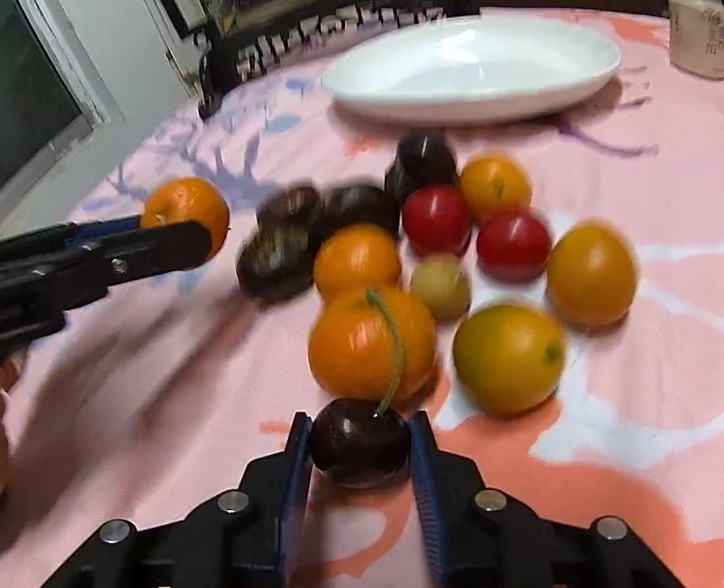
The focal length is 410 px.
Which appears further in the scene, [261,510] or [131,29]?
[131,29]

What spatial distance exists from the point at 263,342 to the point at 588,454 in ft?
0.464

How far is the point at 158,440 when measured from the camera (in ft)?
0.523

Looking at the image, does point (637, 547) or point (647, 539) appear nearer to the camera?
point (637, 547)

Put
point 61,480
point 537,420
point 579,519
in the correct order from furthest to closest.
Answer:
point 61,480 > point 537,420 > point 579,519

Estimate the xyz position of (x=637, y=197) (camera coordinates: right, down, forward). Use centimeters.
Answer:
(14.2, -5.2, 17.1)

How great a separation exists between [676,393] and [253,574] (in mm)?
139

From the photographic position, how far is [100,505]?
0.143 metres

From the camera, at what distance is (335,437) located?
0.107m

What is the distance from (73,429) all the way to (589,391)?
0.256 metres

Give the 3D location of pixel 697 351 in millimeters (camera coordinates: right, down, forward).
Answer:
(125, 19, 112)

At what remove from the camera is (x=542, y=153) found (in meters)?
0.214

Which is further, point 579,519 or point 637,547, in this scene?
point 579,519

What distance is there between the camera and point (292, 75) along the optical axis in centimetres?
46.7

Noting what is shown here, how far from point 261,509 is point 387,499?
0.185 ft

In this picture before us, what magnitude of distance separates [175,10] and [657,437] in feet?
2.160

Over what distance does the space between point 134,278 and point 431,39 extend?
39.5cm

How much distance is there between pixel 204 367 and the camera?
0.594 feet

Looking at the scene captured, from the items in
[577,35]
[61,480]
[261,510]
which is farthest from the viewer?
[577,35]

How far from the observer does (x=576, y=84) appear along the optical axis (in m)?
0.199

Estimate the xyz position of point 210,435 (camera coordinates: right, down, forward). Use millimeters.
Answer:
(-64, 58, 154)

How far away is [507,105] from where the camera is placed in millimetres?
212

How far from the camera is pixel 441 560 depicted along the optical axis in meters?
0.063
